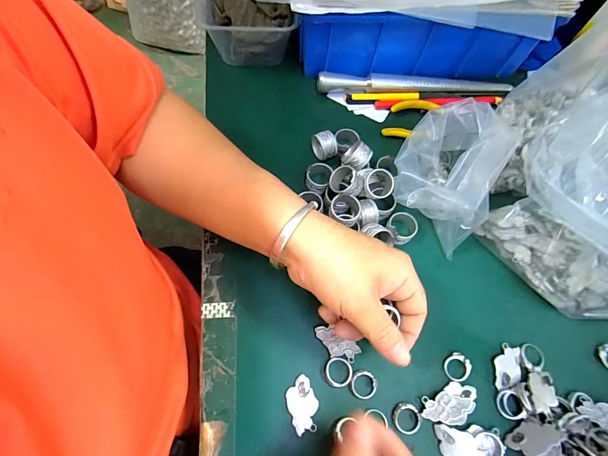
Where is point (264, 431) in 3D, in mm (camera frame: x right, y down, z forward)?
(-29, 152, 240)

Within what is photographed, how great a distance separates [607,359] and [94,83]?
1.436ft

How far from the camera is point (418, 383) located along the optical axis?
0.853 ft

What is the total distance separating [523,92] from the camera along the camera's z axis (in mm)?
288

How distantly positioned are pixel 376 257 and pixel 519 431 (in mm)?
183

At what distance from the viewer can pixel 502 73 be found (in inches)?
15.65

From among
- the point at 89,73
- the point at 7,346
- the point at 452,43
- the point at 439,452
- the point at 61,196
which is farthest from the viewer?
the point at 452,43

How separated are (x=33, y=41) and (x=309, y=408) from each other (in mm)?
280

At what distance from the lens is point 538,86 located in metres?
0.291

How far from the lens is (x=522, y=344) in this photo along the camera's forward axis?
10.89 inches

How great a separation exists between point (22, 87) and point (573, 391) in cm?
41.3

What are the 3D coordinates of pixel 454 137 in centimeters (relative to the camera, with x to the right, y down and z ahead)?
(14.0, -8.4, 29.9)

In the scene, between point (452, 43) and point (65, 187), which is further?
point (452, 43)

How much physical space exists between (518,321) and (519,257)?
0.189ft

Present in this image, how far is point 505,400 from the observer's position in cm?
25.6

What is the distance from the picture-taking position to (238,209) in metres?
0.230

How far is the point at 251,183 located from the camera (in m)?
0.228

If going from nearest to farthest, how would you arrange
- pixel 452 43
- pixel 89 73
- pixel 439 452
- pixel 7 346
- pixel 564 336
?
pixel 7 346 < pixel 89 73 < pixel 439 452 < pixel 564 336 < pixel 452 43

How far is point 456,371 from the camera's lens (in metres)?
0.263

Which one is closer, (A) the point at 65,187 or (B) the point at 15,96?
(B) the point at 15,96

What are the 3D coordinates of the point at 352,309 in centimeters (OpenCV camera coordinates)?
(3.0, 5.1, 20.0)

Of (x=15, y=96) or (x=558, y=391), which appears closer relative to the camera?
(x=15, y=96)

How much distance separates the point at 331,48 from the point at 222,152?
0.219 m
